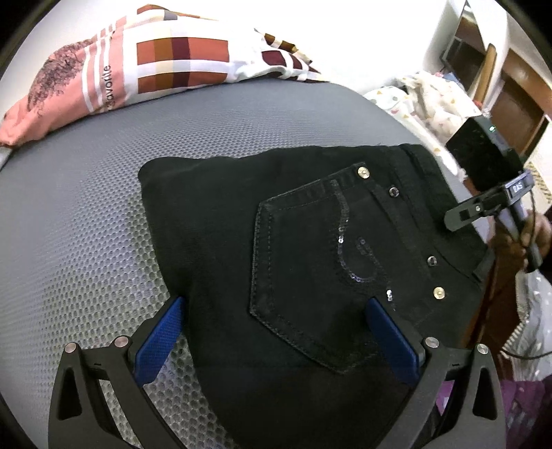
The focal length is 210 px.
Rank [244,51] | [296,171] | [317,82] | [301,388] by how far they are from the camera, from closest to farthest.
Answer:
[301,388]
[296,171]
[244,51]
[317,82]

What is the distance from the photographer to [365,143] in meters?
0.301

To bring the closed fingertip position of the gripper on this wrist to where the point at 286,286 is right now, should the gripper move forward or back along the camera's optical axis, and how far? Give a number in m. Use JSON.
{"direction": "back", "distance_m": 0.028}

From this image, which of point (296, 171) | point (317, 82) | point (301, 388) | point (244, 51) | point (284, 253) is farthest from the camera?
point (317, 82)

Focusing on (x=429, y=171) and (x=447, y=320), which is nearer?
(x=447, y=320)

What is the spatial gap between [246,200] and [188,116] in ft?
0.718

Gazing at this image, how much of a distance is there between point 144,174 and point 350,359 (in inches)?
6.51

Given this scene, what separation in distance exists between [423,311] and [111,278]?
0.210 meters

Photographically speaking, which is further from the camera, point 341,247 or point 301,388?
point 341,247

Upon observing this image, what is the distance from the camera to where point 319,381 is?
81 mm

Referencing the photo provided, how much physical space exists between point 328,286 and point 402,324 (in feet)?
0.143

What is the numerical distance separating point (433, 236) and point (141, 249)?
0.228m

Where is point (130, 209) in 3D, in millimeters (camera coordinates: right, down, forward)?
(-125, -21, 151)

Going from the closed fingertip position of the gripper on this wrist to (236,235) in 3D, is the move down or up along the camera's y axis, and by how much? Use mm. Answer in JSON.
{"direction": "up", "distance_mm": 34}

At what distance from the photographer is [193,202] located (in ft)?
0.353

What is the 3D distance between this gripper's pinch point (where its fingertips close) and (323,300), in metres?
0.037

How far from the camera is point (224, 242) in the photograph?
4.11 inches

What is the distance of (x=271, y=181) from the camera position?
0.129 m

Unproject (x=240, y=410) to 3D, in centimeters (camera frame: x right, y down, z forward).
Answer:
(-1.7, 8.2, 7.2)

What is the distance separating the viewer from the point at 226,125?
0.246 m

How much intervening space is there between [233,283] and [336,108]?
413 mm

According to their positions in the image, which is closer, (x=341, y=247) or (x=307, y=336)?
(x=307, y=336)

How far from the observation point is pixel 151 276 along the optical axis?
126 mm

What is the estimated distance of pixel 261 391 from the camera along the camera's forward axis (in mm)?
76

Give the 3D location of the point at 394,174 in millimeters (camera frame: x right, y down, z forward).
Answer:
(98, -49, 152)

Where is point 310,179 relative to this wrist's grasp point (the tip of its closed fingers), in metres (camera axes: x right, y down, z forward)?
(0.023, -0.070, 0.007)

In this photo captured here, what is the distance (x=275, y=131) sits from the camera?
0.260 metres
